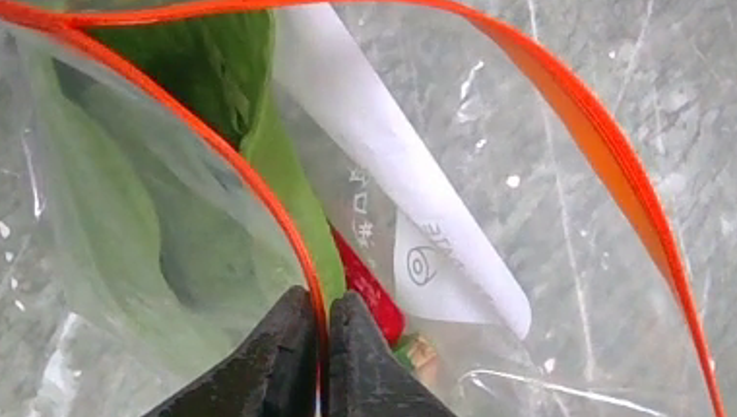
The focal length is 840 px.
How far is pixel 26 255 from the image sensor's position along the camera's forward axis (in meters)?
0.330

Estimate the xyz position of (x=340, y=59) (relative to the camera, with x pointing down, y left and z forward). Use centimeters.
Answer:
(-3.3, 0.6, 18.2)

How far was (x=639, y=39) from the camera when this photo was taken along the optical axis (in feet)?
1.533

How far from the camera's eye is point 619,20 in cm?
46.3

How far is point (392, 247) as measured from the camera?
0.200 m

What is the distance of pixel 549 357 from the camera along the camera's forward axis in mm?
426

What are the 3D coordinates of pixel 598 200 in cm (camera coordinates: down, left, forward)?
(-0.4, -12.2, 44.6)

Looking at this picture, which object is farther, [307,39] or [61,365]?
[61,365]

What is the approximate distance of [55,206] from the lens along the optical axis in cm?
33.5

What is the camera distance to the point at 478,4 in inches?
16.76

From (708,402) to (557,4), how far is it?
23.4 centimetres

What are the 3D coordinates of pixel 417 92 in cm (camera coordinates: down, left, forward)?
(-5.7, -2.4, 40.8)

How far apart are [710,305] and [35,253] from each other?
14.02 inches

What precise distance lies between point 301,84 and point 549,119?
0.278 metres

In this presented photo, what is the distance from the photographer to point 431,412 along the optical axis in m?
0.090

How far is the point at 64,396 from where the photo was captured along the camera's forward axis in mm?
331

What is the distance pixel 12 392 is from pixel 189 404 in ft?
0.868

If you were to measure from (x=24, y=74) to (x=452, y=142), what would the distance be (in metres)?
0.198

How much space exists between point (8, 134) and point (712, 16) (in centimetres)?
39.0
